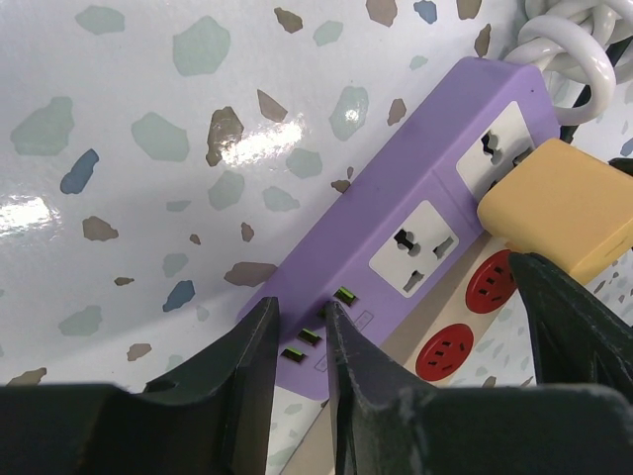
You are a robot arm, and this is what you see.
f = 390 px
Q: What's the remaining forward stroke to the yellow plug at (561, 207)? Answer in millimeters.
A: 13
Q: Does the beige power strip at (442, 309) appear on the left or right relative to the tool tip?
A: right
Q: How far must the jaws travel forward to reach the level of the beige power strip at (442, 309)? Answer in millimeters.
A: 16
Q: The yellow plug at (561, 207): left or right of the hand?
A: right
